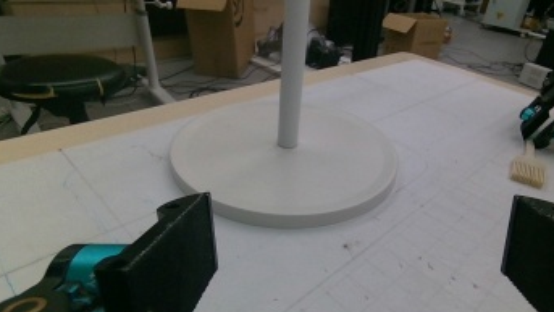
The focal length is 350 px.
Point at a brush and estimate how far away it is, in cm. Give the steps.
Pixel: (527, 172)
Endpoints: (514, 158), (544, 168)
Apparent size = √((544 - 514)² + (168 - 158)²) = 32 px
Actual size ≈ 3.1 cm
Distance = focal length × actual size / apparent size = 350 × 3.1 / 32 = 33.9 cm
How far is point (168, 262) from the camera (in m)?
0.074
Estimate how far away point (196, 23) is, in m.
2.070
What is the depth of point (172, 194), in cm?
27.0
